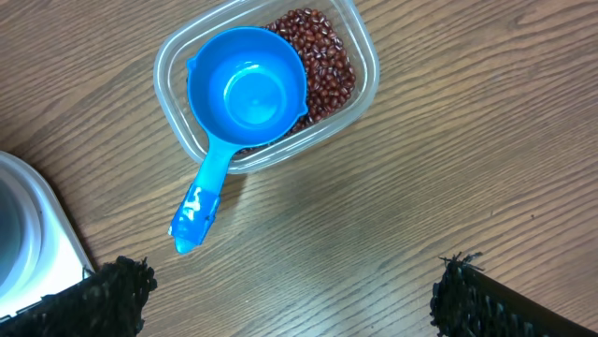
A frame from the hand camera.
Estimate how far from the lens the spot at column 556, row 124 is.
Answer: Approximately 30.4cm
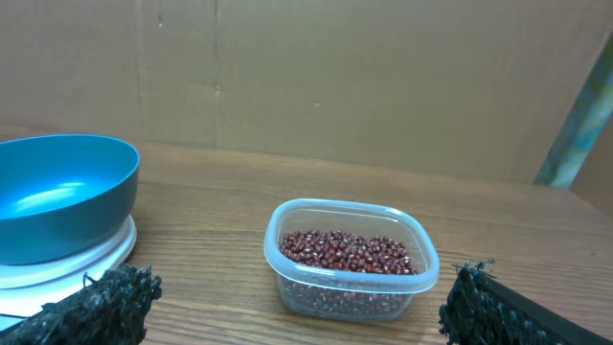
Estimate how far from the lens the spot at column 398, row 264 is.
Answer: Approximately 30.4cm
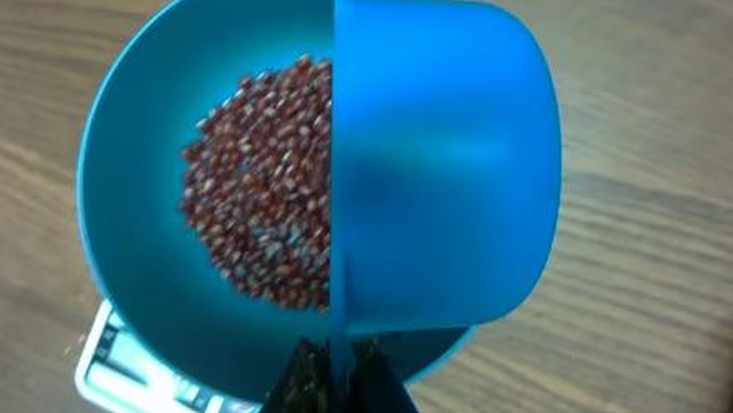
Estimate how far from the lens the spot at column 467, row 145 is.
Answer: Approximately 9.4cm
